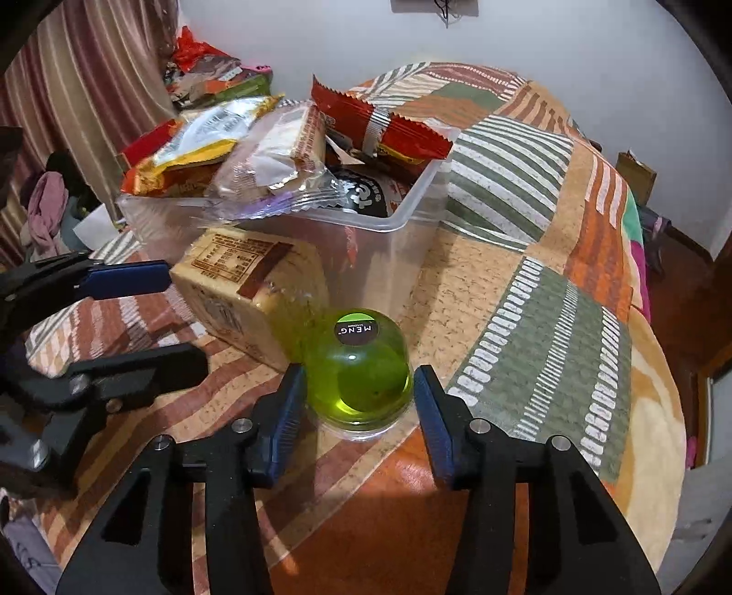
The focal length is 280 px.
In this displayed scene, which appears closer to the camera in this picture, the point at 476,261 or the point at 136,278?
the point at 136,278

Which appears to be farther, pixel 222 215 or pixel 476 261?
pixel 476 261

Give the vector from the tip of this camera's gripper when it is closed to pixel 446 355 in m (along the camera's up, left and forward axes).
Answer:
(0.011, -0.043, 0.006)

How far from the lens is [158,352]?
0.07 metres

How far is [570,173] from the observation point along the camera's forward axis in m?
0.22

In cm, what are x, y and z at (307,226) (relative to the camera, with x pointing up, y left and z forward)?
(3.0, 1.9, 10.6)

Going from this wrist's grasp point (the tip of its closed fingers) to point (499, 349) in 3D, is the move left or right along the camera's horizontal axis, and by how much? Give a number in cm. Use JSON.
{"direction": "right", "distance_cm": 7.1}

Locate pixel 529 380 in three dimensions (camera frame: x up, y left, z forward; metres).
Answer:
(-0.037, -0.082, 0.114)

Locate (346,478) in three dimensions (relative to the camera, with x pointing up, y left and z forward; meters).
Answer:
(-0.069, 0.005, 0.097)

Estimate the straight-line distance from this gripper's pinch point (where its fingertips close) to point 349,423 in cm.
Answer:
2.7

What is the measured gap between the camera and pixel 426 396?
0.09 m

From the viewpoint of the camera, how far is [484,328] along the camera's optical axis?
0.14 meters

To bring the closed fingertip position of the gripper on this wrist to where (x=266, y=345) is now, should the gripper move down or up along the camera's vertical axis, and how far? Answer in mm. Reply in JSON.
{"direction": "up", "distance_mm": 18}

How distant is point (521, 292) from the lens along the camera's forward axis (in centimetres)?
15.1

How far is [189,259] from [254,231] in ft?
0.12

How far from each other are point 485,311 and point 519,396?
0.177 feet

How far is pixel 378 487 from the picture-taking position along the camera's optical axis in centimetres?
9.3

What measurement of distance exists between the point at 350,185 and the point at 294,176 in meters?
0.07

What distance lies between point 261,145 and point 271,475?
0.11m

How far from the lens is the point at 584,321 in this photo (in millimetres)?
129

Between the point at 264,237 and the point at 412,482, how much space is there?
0.12 metres

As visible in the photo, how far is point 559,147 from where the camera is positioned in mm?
232

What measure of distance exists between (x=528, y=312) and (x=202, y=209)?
0.611 ft

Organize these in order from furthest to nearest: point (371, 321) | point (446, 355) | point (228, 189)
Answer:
point (446, 355)
point (371, 321)
point (228, 189)

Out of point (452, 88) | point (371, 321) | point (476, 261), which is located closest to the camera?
point (371, 321)

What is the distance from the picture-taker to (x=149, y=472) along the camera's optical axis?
49 mm
